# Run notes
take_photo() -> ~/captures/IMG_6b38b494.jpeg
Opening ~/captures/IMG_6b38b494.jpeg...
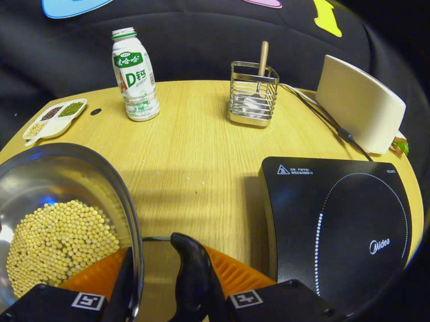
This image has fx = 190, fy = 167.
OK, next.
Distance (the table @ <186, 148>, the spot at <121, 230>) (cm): 16
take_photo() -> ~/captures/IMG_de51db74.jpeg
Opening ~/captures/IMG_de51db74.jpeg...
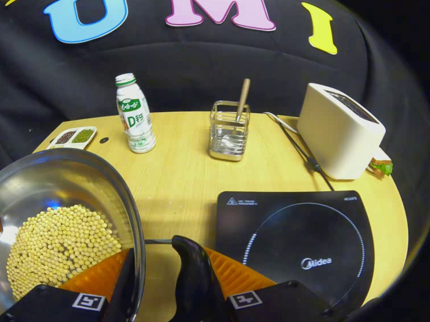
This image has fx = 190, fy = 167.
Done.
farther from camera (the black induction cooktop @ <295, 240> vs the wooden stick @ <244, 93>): wooden stick
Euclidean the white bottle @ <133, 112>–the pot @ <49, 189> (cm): 24
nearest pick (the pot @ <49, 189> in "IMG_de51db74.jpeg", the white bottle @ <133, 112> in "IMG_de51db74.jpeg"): pot
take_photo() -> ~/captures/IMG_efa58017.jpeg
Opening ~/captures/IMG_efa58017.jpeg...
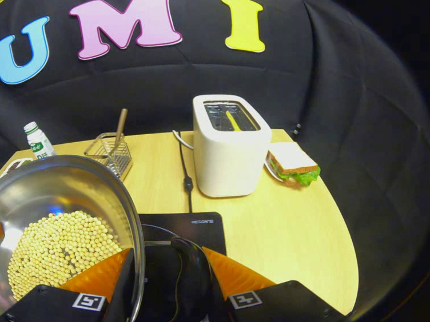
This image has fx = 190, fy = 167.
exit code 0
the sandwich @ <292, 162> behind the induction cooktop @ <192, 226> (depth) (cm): 14
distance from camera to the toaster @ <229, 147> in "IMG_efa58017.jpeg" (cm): 29
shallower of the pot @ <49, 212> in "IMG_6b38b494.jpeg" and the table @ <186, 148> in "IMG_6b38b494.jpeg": pot
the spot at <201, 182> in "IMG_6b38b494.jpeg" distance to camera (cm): 23
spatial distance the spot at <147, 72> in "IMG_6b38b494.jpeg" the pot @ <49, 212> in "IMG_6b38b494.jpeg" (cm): 29
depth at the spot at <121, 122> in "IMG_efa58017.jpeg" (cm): 40
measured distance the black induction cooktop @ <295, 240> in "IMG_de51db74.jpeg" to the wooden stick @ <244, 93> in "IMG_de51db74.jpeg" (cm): 34
